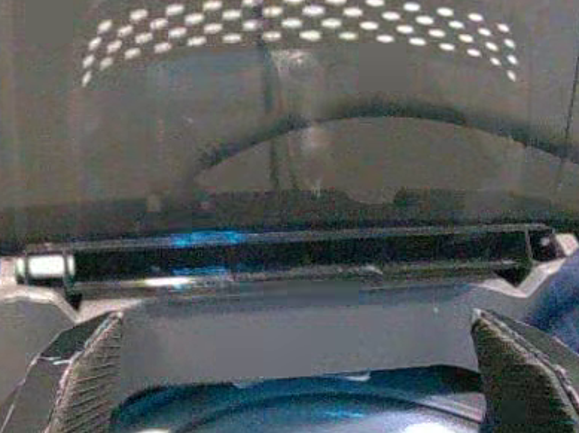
Question: Which of point (88, 188) or point (552, 162) is the shorter distance from the camera?
Answer: Point (88, 188).

Question: how far away is point (509, 128) from the camera in this shot
Answer: 0.417 m.

Question: Could you check if point (445, 115) is closer to the camera than 0.7 m? Answer yes or no.
Answer: Yes.

Question: I'd like the distance from the camera to point (360, 310).
Answer: 0.405 m.

Question: How far from the camera would you say point (496, 136) is?
Answer: 0.417 m.

Question: Work out how far point (179, 421) is from the camera's viewpoint.
Answer: 0.428 m.

